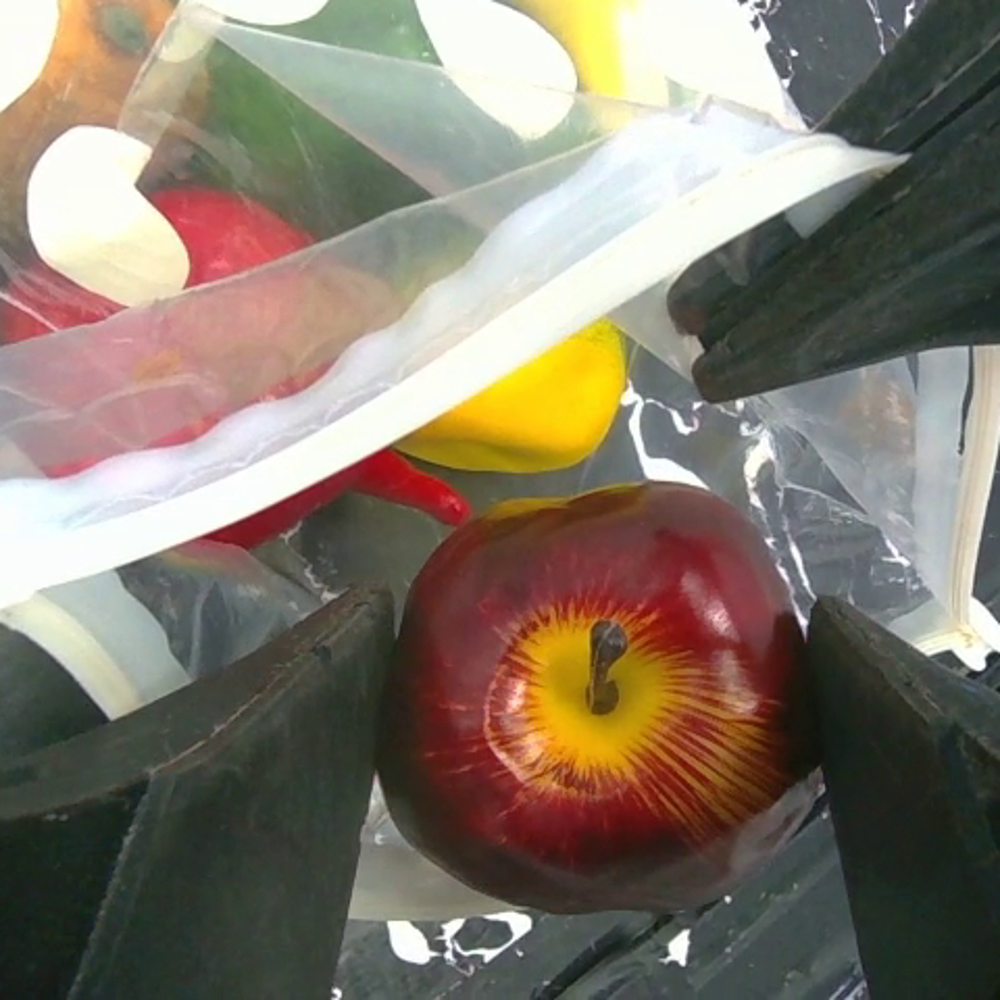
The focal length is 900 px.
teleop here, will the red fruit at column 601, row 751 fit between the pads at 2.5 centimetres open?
No
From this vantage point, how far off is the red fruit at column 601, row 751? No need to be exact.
12 centimetres
